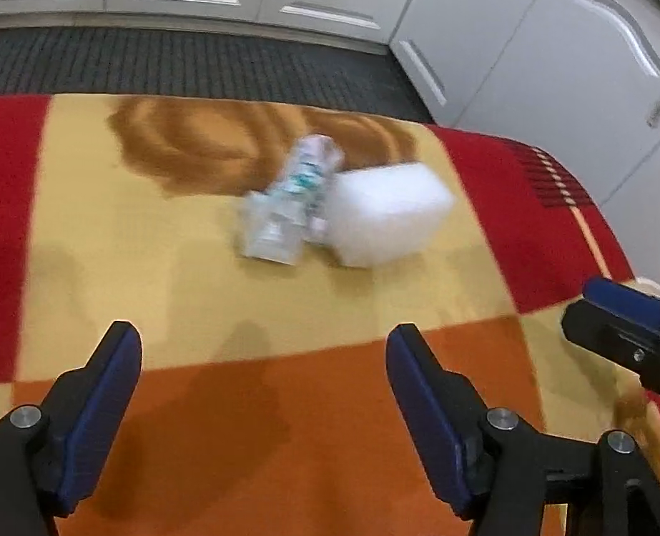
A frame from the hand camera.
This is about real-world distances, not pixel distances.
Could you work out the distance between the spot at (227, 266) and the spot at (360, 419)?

around 0.090 m

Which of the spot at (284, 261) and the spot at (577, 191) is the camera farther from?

the spot at (577, 191)

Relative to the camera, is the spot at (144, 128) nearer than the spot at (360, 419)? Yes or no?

no

